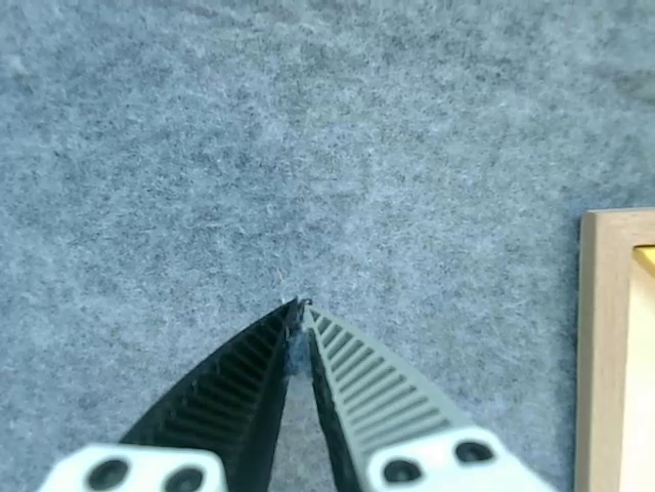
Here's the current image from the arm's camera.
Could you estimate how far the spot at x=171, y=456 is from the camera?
73 millimetres
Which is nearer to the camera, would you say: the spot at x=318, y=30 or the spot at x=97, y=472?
the spot at x=97, y=472
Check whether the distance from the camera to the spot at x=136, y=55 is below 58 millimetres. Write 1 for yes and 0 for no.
0
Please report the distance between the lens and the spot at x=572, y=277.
140 millimetres
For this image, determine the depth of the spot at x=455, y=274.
142 millimetres
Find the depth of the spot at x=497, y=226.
139 millimetres
